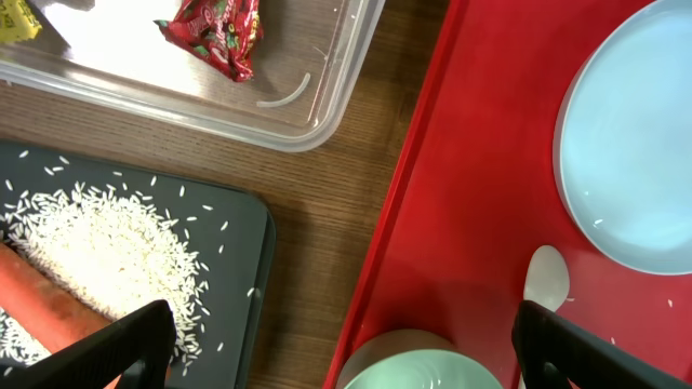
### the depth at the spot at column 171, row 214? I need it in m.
Approximately 0.224 m.

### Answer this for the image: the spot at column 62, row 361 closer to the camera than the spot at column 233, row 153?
Yes

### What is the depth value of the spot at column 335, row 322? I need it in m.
Approximately 0.251 m.

